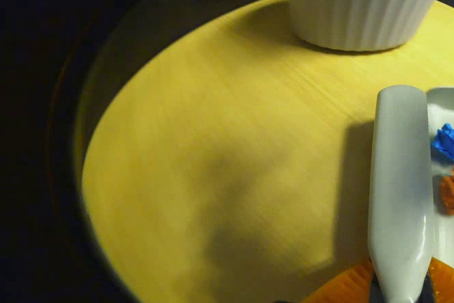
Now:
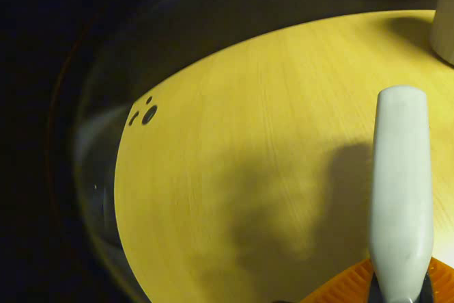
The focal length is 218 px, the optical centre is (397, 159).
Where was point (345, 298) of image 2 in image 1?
on the gripper
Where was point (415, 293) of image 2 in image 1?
on the gripper
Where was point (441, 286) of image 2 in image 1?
on the gripper
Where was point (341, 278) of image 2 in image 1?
on the gripper
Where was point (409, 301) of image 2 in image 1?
on the gripper
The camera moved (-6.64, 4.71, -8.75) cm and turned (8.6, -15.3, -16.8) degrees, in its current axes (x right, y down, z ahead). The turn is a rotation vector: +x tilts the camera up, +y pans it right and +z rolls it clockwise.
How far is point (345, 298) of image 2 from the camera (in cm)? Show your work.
In image 1: it moves with the camera, so can't triangulate
Estimated depth ≈ 8.1 cm
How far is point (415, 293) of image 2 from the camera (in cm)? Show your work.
In image 1: it moves with the camera, so can't triangulate
Estimated depth ≈ 8.3 cm
